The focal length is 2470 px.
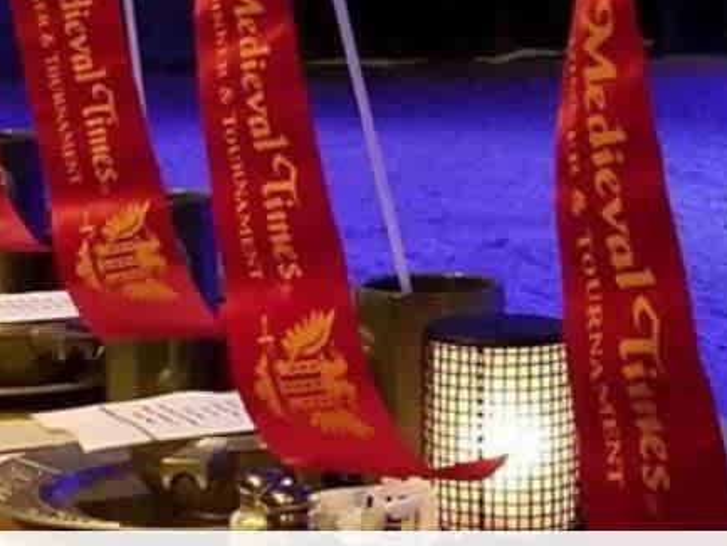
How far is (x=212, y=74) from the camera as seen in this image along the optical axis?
1.69m

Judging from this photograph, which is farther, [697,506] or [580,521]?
[580,521]

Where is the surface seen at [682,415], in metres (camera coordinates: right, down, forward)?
(0.15, 0.07, 1.19)

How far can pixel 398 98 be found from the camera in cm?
1252

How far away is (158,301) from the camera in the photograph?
6.47 feet

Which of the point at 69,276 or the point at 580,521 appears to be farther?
the point at 69,276

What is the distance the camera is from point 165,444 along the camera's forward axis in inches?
67.1

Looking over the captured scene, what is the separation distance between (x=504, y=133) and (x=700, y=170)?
5.74 feet

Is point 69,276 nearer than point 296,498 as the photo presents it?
No

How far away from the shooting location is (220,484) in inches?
65.2

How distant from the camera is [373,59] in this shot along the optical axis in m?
15.2

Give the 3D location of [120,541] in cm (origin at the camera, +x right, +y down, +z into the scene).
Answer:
(-15, 17, 157)

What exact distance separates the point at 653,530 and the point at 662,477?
0.11 feet

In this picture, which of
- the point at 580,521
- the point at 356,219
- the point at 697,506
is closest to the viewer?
the point at 697,506

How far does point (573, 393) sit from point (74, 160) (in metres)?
0.91

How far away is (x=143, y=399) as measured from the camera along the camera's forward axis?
1.88 m

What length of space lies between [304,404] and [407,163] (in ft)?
26.3

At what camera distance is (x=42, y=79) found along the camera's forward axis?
2.13 m

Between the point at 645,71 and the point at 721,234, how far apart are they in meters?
6.35

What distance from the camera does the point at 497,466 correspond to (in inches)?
57.7

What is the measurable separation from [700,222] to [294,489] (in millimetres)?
6414

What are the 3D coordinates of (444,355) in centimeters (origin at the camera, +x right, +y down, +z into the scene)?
(5, 5, 151)

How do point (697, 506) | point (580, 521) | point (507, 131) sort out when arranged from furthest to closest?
1. point (507, 131)
2. point (580, 521)
3. point (697, 506)
